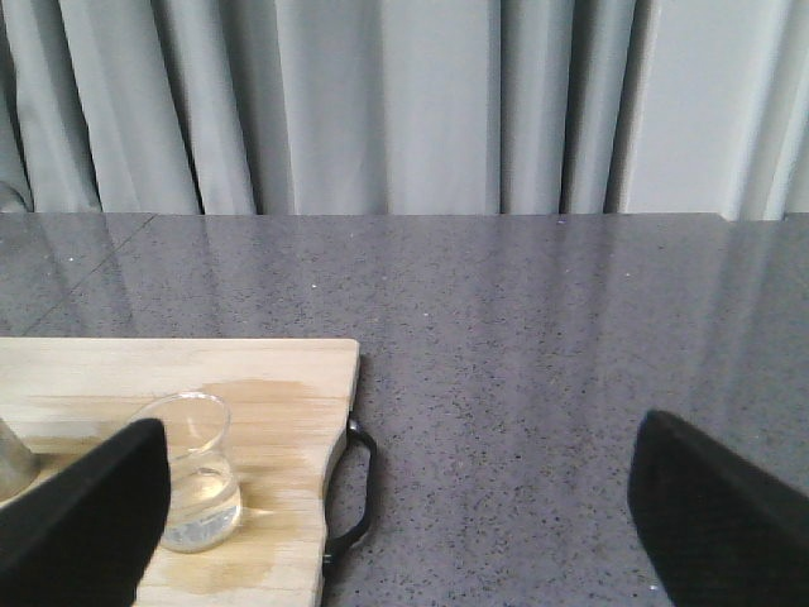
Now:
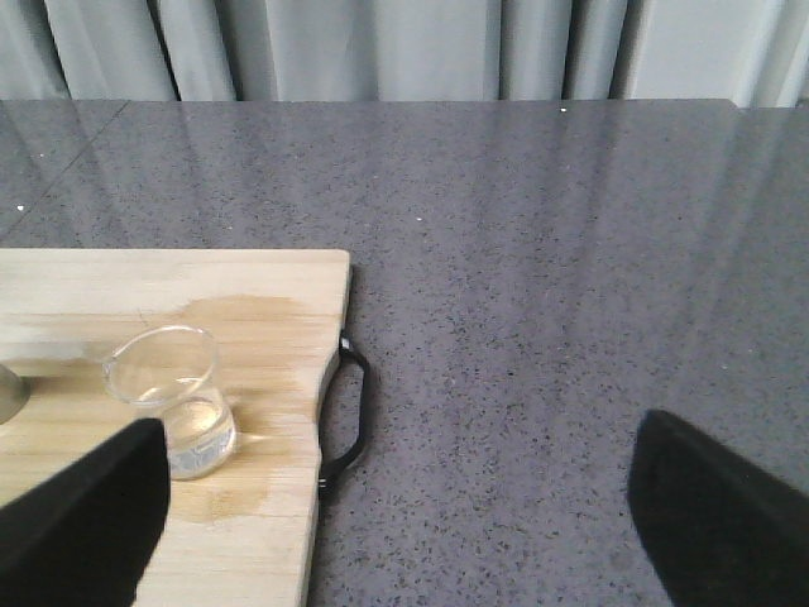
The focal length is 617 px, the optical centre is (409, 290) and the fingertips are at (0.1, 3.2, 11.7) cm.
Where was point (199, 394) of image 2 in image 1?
[209, 466]
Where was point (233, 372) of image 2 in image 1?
[242, 450]
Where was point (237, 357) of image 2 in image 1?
[246, 436]
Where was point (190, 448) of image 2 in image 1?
[195, 520]
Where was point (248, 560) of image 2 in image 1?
out of view
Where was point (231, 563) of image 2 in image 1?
out of view
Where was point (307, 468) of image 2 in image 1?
[313, 542]
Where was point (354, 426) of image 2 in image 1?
[360, 506]
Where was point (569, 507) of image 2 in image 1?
[581, 588]
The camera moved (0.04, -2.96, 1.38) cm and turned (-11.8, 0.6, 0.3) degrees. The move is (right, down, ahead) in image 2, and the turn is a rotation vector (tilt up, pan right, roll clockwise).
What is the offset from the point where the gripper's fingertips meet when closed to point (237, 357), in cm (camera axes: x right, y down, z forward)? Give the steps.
In image 1: (246, 436)
Lens distortion: small
Corrected for the turn = (246, 436) rotated by (11.8, -0.6, -0.3) degrees = (244, 307)
Parallax in y = 307 - 357 = -50 px
Pixels from centre = 307 - 290 = 17 px
Depth = (focal length × move down - pixels from centre × move ahead) / parallax = (617 × (-2.96) - 17 × 1.38) / (-50) = (-1826.32 - 23.46) / (-50) = -1849.78 / (-50) = 37.0 cm
Right of the camera = (x - centre x) × depth / focal length = (237 - 409) × 37.0 / 617 = -10.3 cm
Down from the camera = (y - centre y) × depth / focal length = (357 - 290) × 37.0 / 617 = 4.0 cm
From the fingertips = (right, down, depth) - fingertips = (-10.3, 4.0, 37.0) - (0.1, 3.2, 11.7) = (-10.4, 0.8, 25.3) cm
Between the fingers? no
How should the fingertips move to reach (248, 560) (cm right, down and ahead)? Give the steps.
In image 1: out of view, so can't triangulate
Estimated depth ≈ 26.8 cm
Right of the camera ≈ -6.9 cm
Down from the camera ≈ 11.6 cm
From the fingertips = (right, down, depth) - fingertips = (-6.9, 11.6, 26.8) - (0.1, 3.2, 11.7) = (-7.0, 8.4, 15.1) cm
Between the fingers? no
